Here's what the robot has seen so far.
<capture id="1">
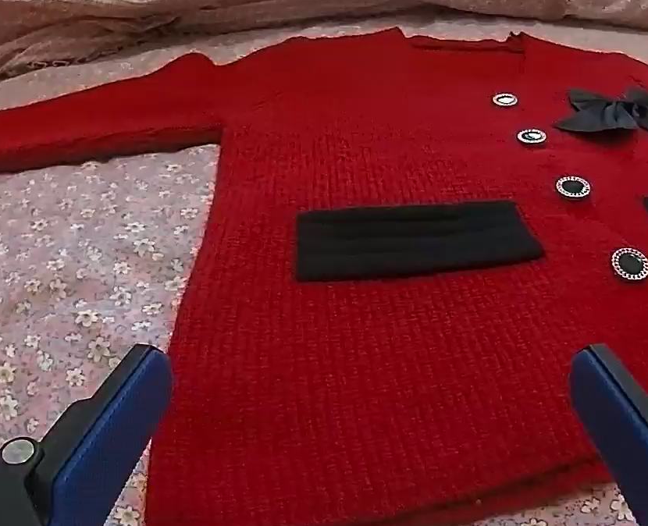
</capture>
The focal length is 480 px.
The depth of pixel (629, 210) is 9.7 inches.
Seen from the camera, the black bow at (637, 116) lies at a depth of 13.6 inches.
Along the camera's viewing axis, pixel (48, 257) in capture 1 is 9.6 inches out.
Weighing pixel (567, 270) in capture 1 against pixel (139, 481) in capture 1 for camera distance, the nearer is pixel (139, 481) in capture 1.
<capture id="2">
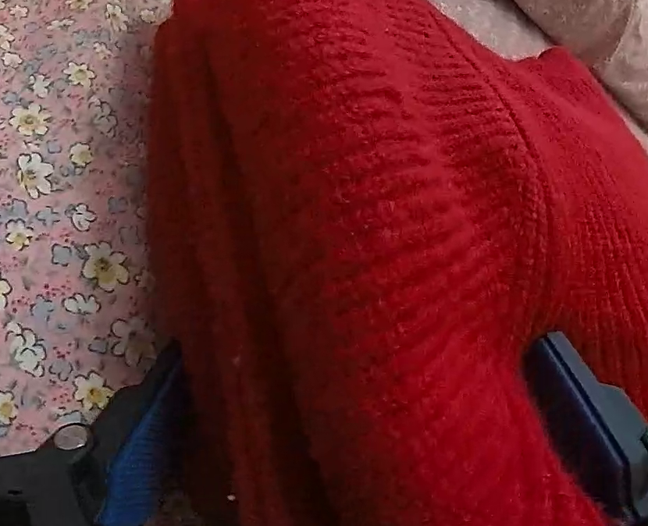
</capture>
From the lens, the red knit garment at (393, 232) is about 3.2 inches away.
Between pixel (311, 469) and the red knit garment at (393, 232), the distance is 1.8 inches.
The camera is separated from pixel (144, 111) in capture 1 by 13.7 inches.
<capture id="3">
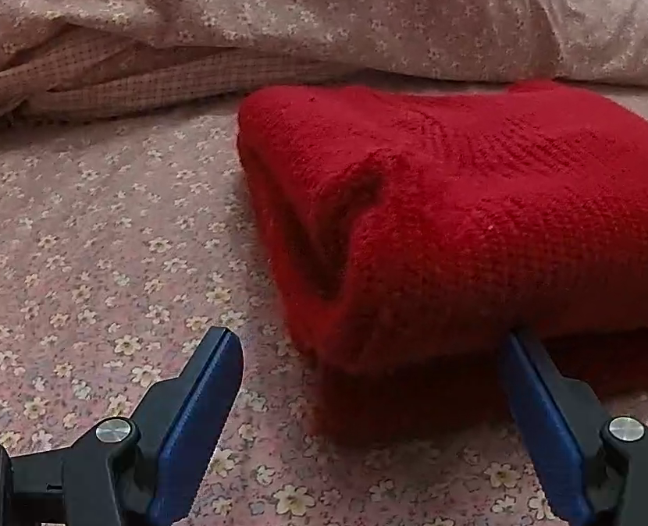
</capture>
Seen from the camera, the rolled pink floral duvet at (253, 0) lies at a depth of 13.1 inches.
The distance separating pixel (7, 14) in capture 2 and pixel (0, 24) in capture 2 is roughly 0.2 inches.
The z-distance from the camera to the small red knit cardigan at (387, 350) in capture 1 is 7.5 inches.
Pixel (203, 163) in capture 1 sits 12.3 inches from the camera.
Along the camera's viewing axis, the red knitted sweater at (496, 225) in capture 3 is 4.4 inches out.
